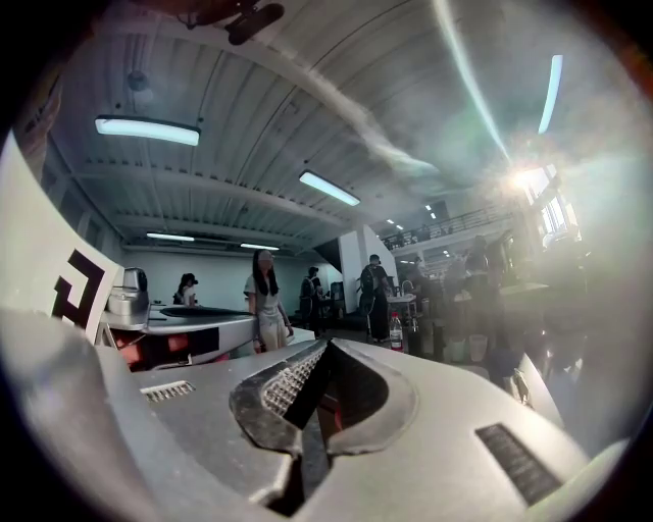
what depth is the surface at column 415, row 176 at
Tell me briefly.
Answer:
Maybe 2.60 metres.
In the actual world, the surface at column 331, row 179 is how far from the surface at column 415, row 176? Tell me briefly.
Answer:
Just about 1.69 metres.
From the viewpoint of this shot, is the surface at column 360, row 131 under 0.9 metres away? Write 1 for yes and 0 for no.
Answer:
0
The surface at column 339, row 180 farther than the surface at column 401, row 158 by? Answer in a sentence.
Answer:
It's 0.57 metres deeper.
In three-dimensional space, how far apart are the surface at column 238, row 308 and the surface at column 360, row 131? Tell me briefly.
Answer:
Around 6.07 metres, point to point.
